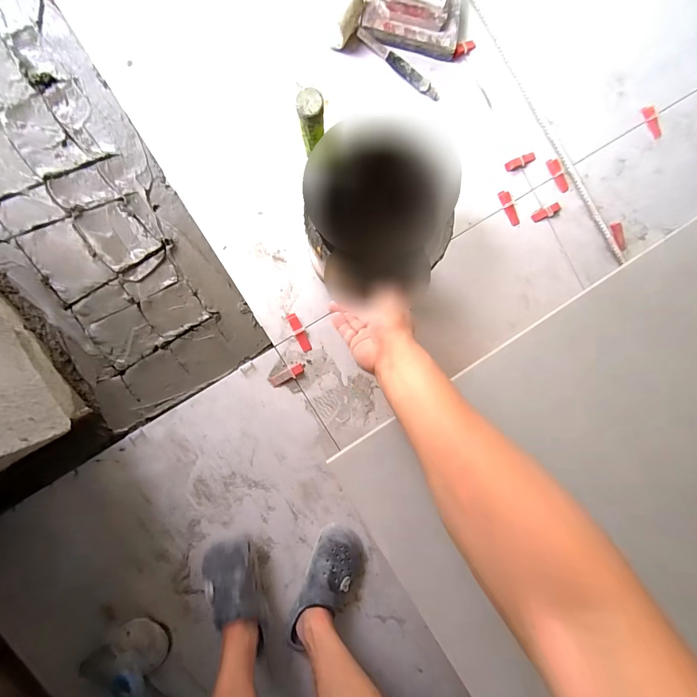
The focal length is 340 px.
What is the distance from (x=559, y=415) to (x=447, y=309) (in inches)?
15.52

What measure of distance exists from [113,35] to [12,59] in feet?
0.653

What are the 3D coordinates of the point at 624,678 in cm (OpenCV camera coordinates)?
(13.4, 16.0, 16.6)

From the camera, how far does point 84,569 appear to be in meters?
0.714

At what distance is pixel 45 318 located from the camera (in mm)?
685

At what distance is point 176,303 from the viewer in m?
0.725

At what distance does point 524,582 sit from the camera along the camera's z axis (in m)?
0.218

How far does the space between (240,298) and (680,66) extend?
135.8 centimetres

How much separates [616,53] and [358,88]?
0.746 m

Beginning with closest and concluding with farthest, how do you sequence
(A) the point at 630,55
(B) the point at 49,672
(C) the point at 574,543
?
(C) the point at 574,543 → (B) the point at 49,672 → (A) the point at 630,55

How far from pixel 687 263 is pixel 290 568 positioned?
36.61 inches

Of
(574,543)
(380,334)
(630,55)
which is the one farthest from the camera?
(630,55)

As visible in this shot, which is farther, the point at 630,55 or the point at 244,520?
the point at 630,55

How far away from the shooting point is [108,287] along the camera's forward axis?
70.7 cm

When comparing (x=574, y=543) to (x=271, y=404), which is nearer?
(x=574, y=543)

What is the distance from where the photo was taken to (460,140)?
2.729ft

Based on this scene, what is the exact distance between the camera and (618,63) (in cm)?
92.7

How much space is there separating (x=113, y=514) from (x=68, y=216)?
2.036 feet

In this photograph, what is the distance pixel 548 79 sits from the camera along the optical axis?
96.4cm

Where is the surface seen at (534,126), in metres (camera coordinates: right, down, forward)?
(0.460, -0.550, 0.848)

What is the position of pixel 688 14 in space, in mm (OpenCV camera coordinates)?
(926, -909, 933)

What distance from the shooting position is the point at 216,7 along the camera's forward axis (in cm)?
74.1
